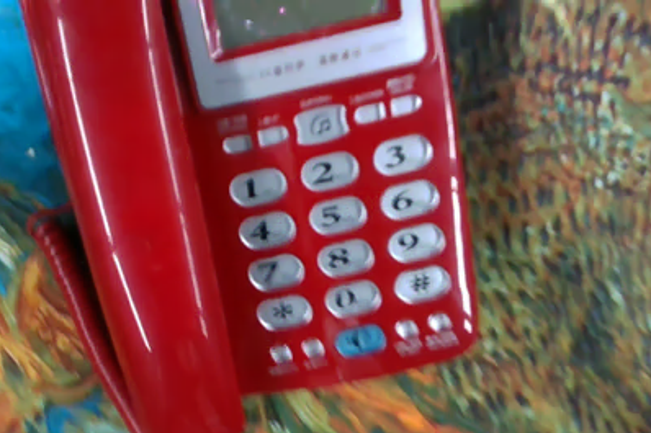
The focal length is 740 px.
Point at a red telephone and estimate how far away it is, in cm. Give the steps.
Pixel: (252, 113)
Edge pixels: (80, 229), (460, 166)
Apparent size = √((460 - 80)² + (229 - 166)²) = 385 px
True size ≈ 15.9 cm
Depth = focal length × true size / apparent size = 740 × 15.9 / 385 = 30.6 cm
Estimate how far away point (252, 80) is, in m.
0.295
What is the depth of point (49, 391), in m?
0.362
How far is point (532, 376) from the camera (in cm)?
35.0
